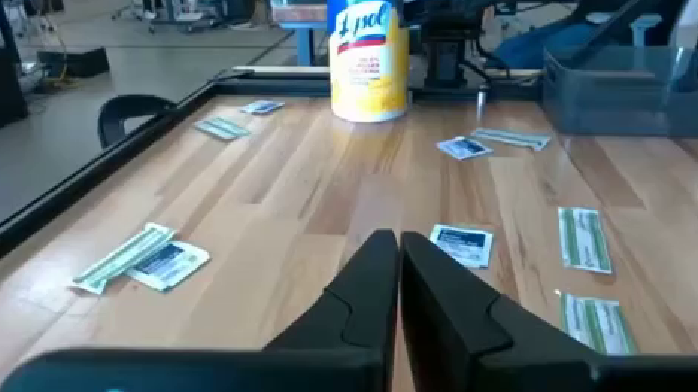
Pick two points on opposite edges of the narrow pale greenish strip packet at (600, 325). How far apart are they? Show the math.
Physical span ~ 4.1 cm
Edges: (562, 320), (628, 330)
Apparent span = sqrt((628 - 562)**2 + (330 - 320)**2) = 67 px
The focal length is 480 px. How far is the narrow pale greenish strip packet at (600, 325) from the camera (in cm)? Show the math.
Depth = focal length * physical span / apparent span = 480 * 4.1 / 67 = 29.4 cm
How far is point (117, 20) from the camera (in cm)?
527.7
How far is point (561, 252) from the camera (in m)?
0.382
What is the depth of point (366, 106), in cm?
63.6
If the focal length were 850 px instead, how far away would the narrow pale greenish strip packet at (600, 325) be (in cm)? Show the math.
Depth = focal length * physical span / apparent span = 850 * 4.1 / 67 = 52.0 cm
